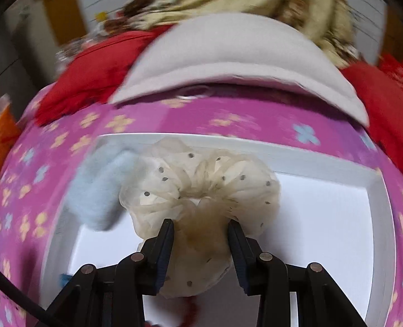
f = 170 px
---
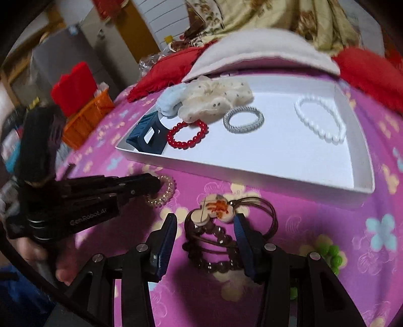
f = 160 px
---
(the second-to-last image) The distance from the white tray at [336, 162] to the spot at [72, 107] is 44.5 cm.
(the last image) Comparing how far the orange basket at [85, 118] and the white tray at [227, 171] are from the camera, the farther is the orange basket.
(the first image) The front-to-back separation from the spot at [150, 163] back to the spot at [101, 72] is 13.5 cm.
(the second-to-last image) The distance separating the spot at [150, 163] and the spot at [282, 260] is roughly 13.4 cm.
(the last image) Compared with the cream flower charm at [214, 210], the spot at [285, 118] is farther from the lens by 4.8 cm.
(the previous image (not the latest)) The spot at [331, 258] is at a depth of 10.6 cm.
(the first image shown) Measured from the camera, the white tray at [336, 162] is 13.2 cm away.
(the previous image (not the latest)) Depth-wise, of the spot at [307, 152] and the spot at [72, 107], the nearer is the spot at [307, 152].
